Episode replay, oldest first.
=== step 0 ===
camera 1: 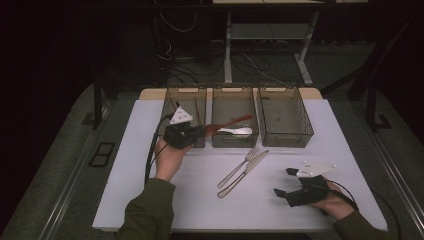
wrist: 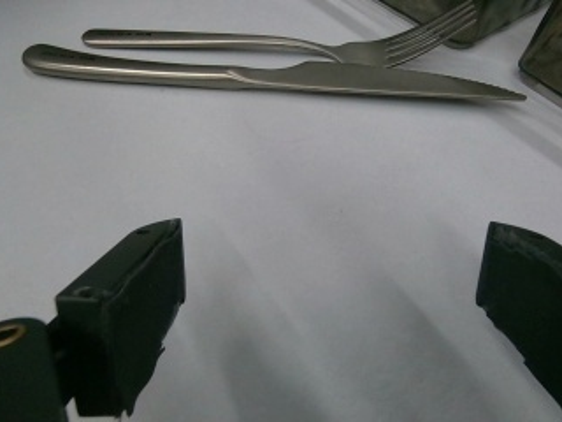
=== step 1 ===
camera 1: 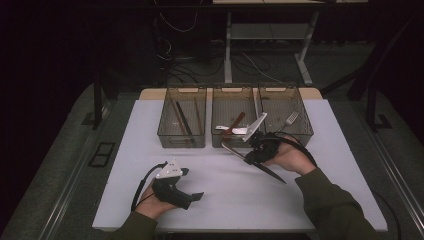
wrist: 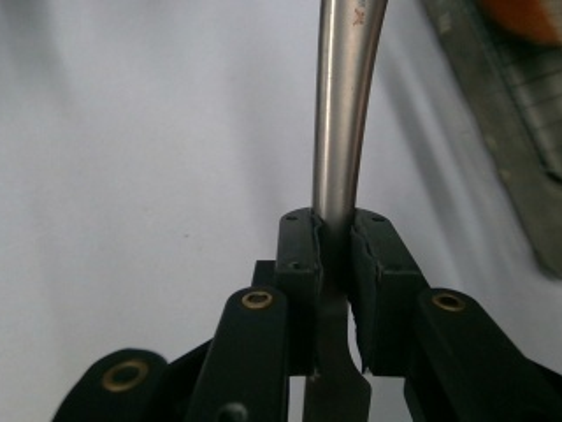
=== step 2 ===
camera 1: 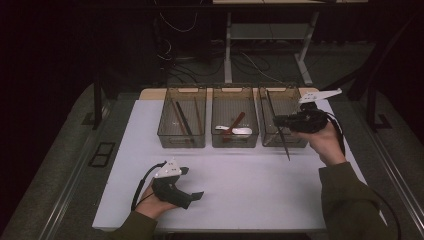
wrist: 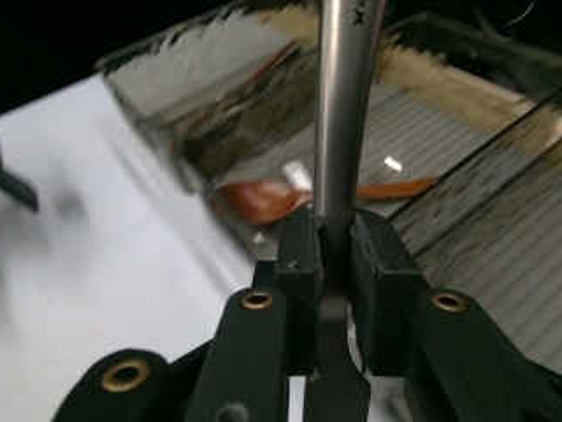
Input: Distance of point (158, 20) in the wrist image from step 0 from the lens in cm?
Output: Around 21.2 cm.
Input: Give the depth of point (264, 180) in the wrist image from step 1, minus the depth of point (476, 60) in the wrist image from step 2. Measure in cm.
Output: -16.6 cm.
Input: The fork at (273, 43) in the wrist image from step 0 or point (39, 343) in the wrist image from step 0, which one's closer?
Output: Point (39, 343) in the wrist image from step 0.
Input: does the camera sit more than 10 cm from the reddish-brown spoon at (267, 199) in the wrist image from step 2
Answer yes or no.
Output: Yes.
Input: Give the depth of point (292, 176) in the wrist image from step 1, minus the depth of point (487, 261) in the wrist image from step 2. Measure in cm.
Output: -10.0 cm.
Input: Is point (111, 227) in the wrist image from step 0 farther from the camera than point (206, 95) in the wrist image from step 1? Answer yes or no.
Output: No.
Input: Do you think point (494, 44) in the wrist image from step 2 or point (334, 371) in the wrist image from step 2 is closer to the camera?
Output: Point (334, 371) in the wrist image from step 2.
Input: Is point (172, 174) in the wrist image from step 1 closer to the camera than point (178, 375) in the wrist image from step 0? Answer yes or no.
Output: No.
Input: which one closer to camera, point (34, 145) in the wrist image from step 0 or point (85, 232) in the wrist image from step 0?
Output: Point (85, 232) in the wrist image from step 0.
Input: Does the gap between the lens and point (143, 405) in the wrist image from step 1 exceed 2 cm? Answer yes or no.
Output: Yes.
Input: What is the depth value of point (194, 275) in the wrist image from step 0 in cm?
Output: Around 12.4 cm.
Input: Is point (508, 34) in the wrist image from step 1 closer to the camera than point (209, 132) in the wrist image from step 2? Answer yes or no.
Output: Yes.
